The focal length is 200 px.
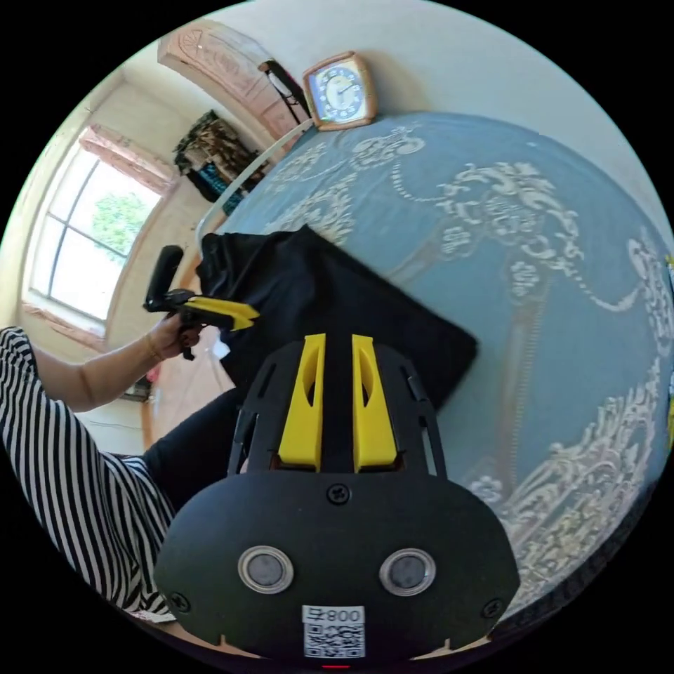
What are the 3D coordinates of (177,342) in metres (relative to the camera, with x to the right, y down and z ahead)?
(-0.275, 0.000, 0.266)

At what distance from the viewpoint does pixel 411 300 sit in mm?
242

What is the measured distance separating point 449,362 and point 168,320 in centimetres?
40.4

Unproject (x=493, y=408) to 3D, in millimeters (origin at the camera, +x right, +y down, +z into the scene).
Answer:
(165, 70, 164)

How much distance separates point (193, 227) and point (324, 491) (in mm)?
3211

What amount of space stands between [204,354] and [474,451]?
193.3cm

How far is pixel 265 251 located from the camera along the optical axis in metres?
0.400

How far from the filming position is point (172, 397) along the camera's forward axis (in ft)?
5.833

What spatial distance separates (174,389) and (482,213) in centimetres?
275.8

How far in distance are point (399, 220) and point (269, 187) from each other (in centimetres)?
65.3

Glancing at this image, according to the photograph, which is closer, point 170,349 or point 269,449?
point 269,449

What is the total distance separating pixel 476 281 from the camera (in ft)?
0.681

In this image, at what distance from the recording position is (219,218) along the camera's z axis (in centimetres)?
214.1

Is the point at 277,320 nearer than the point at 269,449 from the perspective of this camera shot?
No

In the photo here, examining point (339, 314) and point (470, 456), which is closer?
point (470, 456)

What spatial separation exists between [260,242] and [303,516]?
1.668ft

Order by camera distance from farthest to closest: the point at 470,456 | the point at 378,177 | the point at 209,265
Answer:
1. the point at 209,265
2. the point at 378,177
3. the point at 470,456

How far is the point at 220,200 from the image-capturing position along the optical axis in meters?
0.647

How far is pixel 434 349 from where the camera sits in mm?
207

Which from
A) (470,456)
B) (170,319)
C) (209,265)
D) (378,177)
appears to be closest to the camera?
(470,456)

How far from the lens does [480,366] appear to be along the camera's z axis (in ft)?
0.603

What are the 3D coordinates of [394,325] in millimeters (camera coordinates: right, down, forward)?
(69, -22, 237)

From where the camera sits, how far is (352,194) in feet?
1.198
